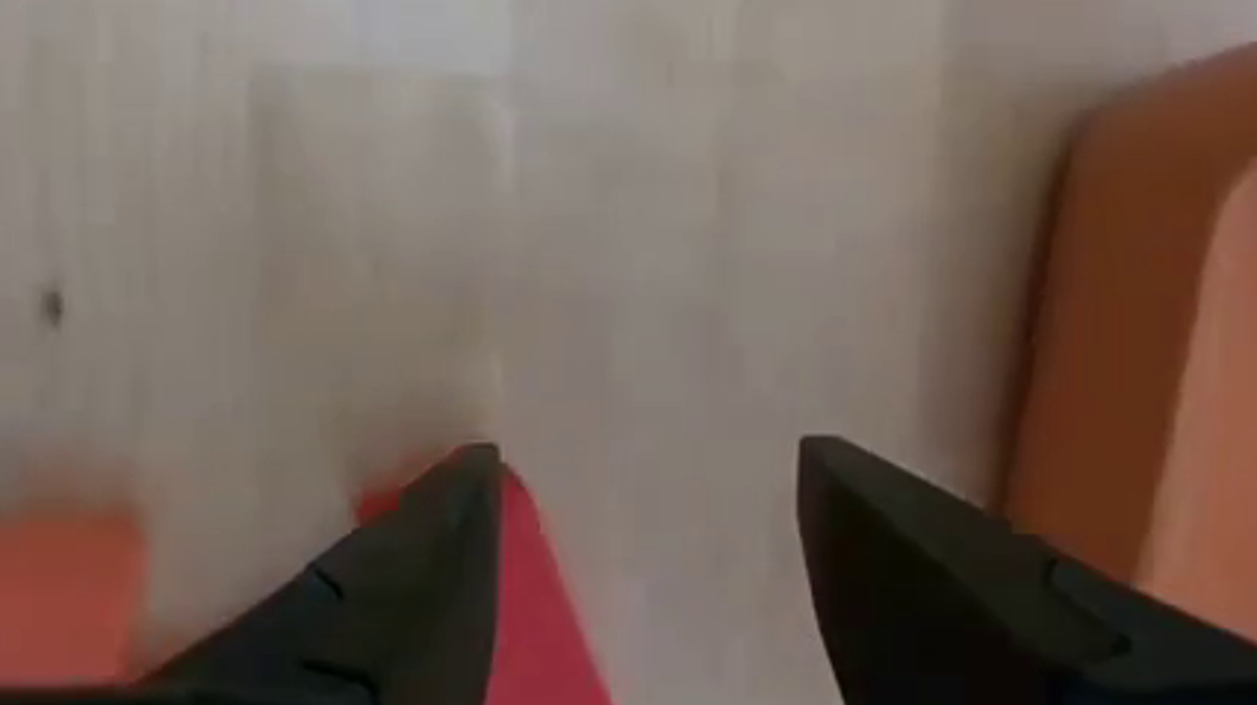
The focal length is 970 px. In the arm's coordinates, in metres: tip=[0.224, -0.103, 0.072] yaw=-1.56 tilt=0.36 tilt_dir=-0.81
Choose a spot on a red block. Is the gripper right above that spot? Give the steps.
Red block: at (547, 668)
Where the gripper would land: (487, 364)
Error right in the image ≈ 0.004 m
Error up in the image ≈ -0.050 m
Image right, in the arm's axes = (cos(yaw), sin(yaw)) = (cos(-1.56), sin(-1.56)) = (0.011, -1.000)
Image up, in the arm's axes = (-sin(yaw), cos(yaw)) = (1.000, 0.011)
Move = error right × image right + error up × image up = 0.004 × (0.011, -1.000) + (-0.050) × (1.000, 0.011) = (-0.050, -0.005) m
New position = tip + move = (0.224, -0.103) + (-0.050, -0.005) = (0.174, -0.108) m
Distance to move = √((-0.050)² + (-0.005)²) = 0.050 m
Lined up (within 0.02 m)? 0.050 ≥ 0.02, so no
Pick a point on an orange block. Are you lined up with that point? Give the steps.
Orange block: at (19, 597)
Where the gripper would land: (487, 364)
Error right in the image ≈ -0.077 m
Error up in the image ≈ -0.027 m
Image right, in the arm's axes = (cos(yaw), sin(yaw)) = (cos(-1.56), sin(-1.56)) = (0.011, -1.000)
Image up, in the arm's axes = (-sin(yaw), cos(yaw)) = (1.000, 0.011)
Move = error right × image right + error up × image up = -0.077 × (0.011, -1.000) + (-0.027) × (1.000, 0.011) = (-0.028, 0.077) m
New position = tip + move = (0.224, -0.103) + (-0.028, 0.077) = (0.196, -0.026) m
Distance to move = √((-0.028)² + 0.077²) = 0.082 m
Lined up (within 0.02 m)? 0.082 ≥ 0.02, so no
